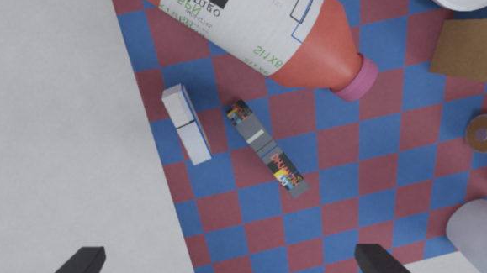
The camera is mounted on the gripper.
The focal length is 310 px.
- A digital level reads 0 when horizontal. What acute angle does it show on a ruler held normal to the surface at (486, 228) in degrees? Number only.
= 7
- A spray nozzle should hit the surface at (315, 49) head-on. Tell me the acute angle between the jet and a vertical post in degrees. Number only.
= 7
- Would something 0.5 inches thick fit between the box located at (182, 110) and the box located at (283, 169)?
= yes
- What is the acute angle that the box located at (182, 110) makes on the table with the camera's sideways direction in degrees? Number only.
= 70
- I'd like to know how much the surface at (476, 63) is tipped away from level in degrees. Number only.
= 90
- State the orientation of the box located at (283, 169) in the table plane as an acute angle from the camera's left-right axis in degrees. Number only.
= 53
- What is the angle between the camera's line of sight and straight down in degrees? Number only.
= 22
